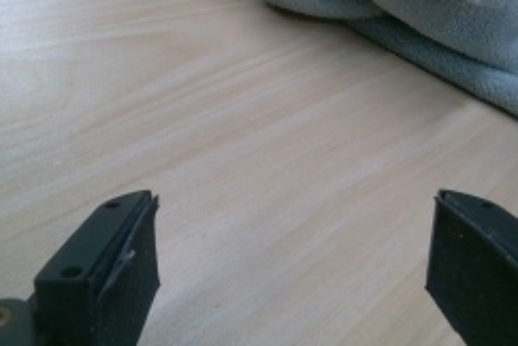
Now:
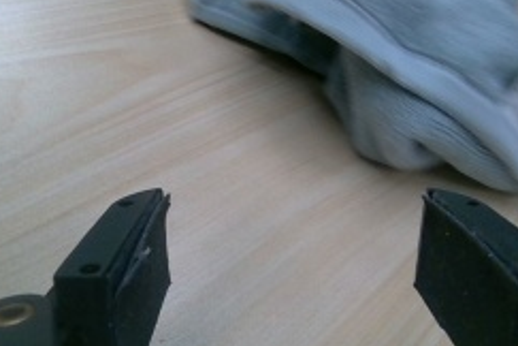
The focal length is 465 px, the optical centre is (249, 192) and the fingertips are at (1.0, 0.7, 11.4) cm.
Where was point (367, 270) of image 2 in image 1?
[403, 252]
